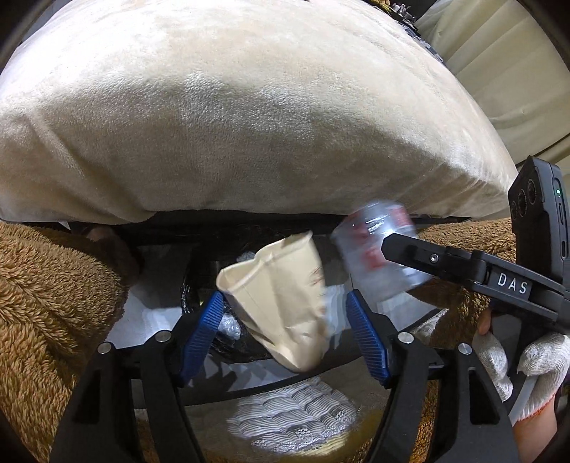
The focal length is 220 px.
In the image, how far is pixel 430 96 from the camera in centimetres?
17.7

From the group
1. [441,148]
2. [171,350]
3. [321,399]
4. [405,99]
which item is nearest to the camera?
[171,350]

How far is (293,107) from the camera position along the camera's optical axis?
0.362 ft

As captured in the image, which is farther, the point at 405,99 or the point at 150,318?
the point at 150,318

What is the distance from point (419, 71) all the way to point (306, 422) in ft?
1.685

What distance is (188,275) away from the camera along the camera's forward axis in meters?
0.337

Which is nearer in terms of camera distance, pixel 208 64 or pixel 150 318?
pixel 208 64

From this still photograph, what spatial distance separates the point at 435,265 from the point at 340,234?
86mm

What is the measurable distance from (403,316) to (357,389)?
0.484 meters

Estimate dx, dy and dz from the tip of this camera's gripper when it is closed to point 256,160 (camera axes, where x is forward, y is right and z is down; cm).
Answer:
(1.5, -2.1, -8.9)

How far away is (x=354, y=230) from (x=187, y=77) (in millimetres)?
155

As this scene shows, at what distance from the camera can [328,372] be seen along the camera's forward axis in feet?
1.226

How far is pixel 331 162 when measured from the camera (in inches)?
6.38

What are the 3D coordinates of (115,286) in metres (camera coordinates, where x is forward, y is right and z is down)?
(0.201, -0.206, 0.058)

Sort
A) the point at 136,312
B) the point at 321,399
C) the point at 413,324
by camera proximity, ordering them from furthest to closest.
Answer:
the point at 413,324 > the point at 136,312 > the point at 321,399

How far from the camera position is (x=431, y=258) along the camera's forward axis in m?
0.111

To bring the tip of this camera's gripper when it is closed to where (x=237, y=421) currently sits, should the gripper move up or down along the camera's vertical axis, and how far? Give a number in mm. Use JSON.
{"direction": "down", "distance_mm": 233}

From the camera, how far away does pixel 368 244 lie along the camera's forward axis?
6.26 inches

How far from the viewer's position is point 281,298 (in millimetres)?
107

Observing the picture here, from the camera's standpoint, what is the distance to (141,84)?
0.233ft

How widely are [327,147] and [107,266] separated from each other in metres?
0.276

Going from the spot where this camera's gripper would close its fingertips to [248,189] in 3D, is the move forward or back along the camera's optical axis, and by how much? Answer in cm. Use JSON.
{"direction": "forward", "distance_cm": 5.3}

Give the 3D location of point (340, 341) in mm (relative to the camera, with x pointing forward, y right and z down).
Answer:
(561, 153, 292)

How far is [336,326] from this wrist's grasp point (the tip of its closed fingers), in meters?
0.508

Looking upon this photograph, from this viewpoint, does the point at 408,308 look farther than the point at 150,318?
Yes

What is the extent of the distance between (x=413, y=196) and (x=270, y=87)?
0.229 m

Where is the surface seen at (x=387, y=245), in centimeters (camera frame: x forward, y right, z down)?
(13.5, 6.7, 0.5)
